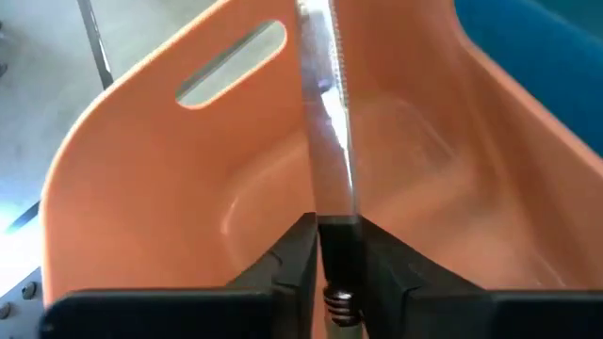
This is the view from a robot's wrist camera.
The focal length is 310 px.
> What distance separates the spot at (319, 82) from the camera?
The scene depth at the spot at (319, 82) is 8.7cm.
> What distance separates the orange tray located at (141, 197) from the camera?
The scene depth at the orange tray located at (141, 197) is 12.5cm.
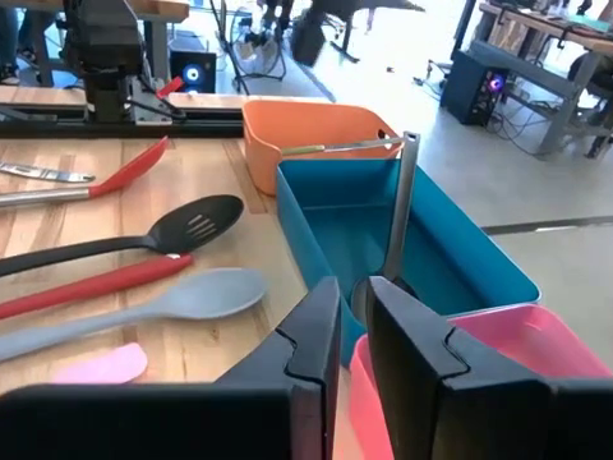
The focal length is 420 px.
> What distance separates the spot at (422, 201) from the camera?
The scene depth at the spot at (422, 201) is 51.9cm.
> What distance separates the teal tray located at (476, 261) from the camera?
The scene depth at the teal tray located at (476, 261) is 42.9cm.
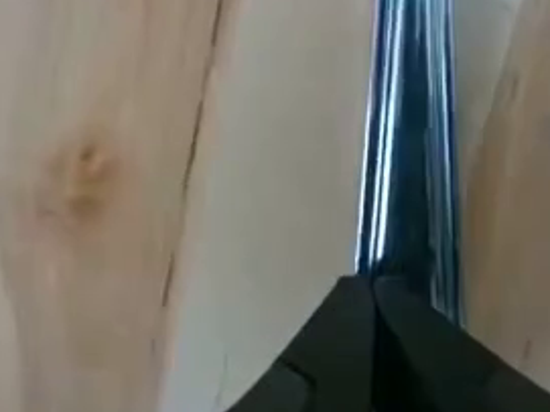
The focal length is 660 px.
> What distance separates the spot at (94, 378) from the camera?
The scene depth at the spot at (94, 378) is 10.8cm.
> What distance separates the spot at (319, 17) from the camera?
The scene depth at the spot at (319, 17) is 9.3cm.
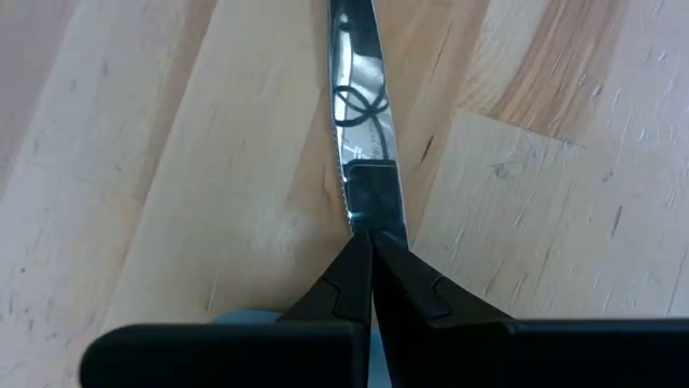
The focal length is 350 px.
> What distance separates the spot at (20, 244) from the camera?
The scene depth at the spot at (20, 244) is 11.4cm.
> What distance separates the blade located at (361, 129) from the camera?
The scene depth at the blade located at (361, 129) is 11.0cm.
